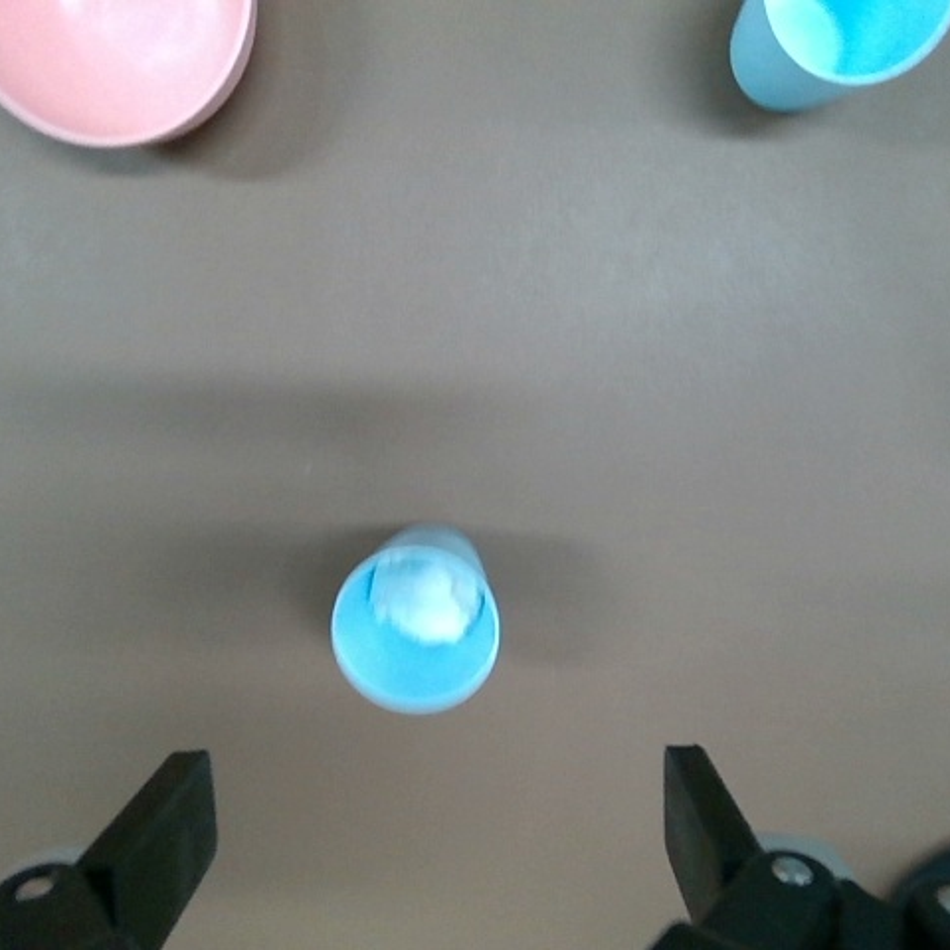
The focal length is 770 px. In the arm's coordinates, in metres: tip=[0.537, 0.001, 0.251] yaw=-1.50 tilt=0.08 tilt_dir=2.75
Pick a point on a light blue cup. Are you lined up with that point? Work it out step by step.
Light blue cup: pixel (828, 48)
Going straight down, the gripper lands at: (483, 500)
Offset right in the picture: about 0.167 m
Offset up in the picture: about 0.222 m
Picture right, in the arm's axes = (cos(yaw), sin(yaw)) = (cos(-1.50), sin(-1.50)) = (0.071, -0.997)
Picture up, in the arm's axes = (-sin(yaw), cos(yaw)) = (0.997, 0.071)
Move = offset right * picture right + offset up * picture up = 0.167 * (0.071, -0.997) + 0.222 * (0.997, 0.071) = (0.233, -0.151) m
Goal = tip + move = (0.537, 0.001) + (0.233, -0.151) = (0.770, -0.150) m
Distance to move = sqrt(0.233^2 + (-0.151)^2) = 0.278 m
Lined up (within 0.02 m)? 0.278 >= 0.02, so no
